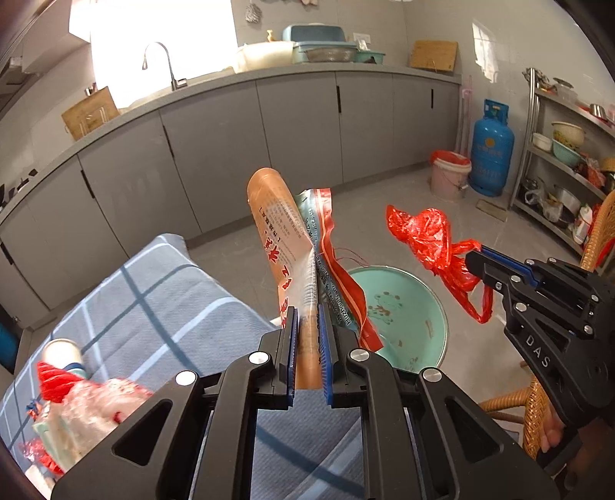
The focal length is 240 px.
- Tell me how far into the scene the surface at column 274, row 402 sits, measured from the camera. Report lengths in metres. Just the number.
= 0.062
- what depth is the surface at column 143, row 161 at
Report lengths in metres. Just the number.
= 0.786
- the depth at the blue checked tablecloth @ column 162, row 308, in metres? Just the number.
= 0.263
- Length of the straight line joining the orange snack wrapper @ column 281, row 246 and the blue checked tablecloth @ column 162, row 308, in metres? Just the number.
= 0.215
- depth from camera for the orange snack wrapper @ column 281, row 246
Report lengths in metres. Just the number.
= 0.155
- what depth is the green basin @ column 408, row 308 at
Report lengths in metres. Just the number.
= 0.410
